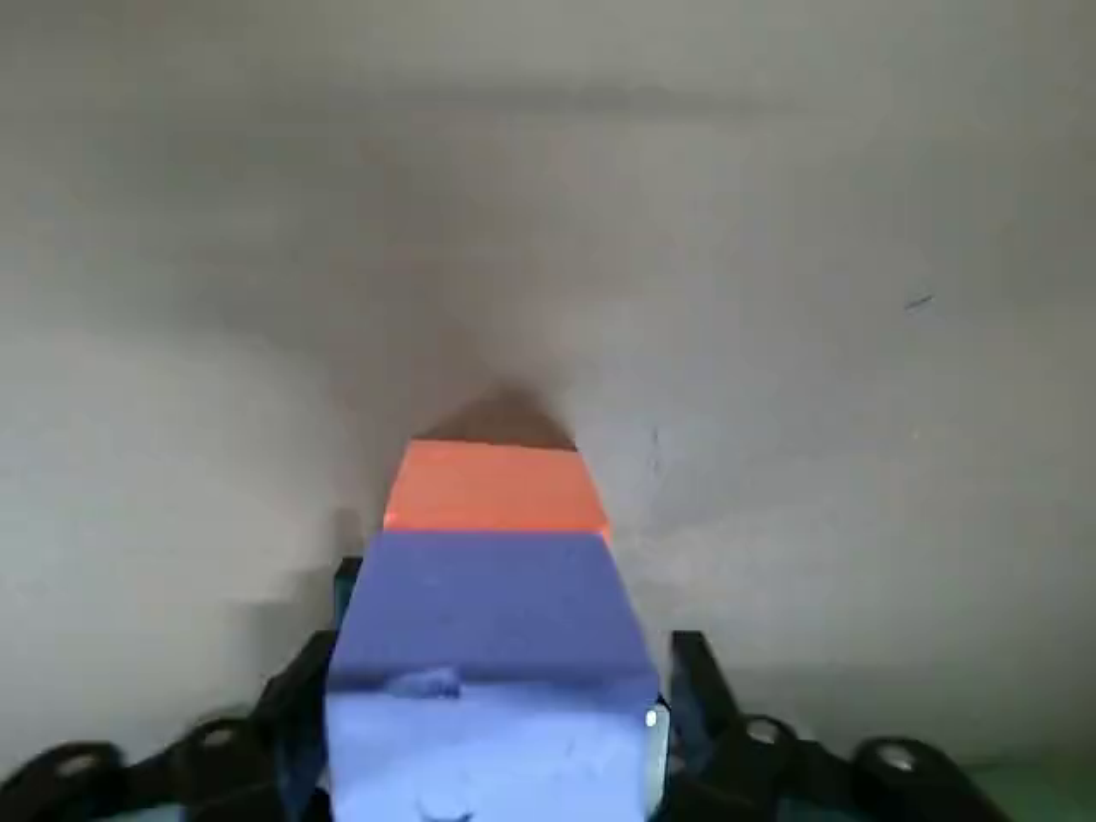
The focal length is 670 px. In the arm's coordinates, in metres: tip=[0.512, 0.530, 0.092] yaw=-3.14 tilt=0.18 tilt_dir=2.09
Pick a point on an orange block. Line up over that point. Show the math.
Orange block: pixel (499, 490)
Spot straight below the gripper: (513, 646)
Error right in the picture ≈ -0.002 m
Error up in the picture ≈ 0.019 m
Picture right, in the arm's axes = (cos(yaw), sin(yaw)) = (cos(-3.14), sin(-3.14)) = (-1.000, -0.002)
Picture up, in the arm's axes = (-sin(yaw), cos(yaw)) = (0.002, -1.000)
Move = error right × picture right + error up × picture up = -0.002 × (-1.000, -0.002) + 0.019 × (0.002, -1.000) = (0.002, -0.019) m
New position = tip + move = (0.512, 0.530) + (0.002, -0.019) = (0.514, 0.511) m
Length of the move = √(0.002² + (-0.019)²) = 0.019 m
Lined up before moving (within 0.02 m)? 0.019 < 0.02, so yes
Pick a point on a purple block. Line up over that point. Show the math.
Purple block: pixel (488, 679)
Spot straight below the gripper: (513, 646)
Error right in the picture ≈ -0.006 m
Error up in the picture ≈ 0.019 m (measured in the arm's xy plane; from this camera angle, the point appears below the landing spot)
Picture right, in the arm's axes = (cos(yaw), sin(yaw)) = (cos(-3.14), sin(-3.14)) = (-1.000, -0.002)
Picture up, in the arm's axes = (-sin(yaw), cos(yaw)) = (0.002, -1.000)
Move = error right × picture right + error up × picture up = -0.006 × (-1.000, -0.002) + 0.019 × (0.002, -1.000) = (0.006, -0.019) m
New position = tip + move = (0.512, 0.530) + (0.006, -0.019) = (0.518, 0.511) m
Length of the move = √(0.006² + (-0.019)²) = 0.01992 m
Lined up before moving (within 0.02 m)? 0.01992 < 0.02, so yes
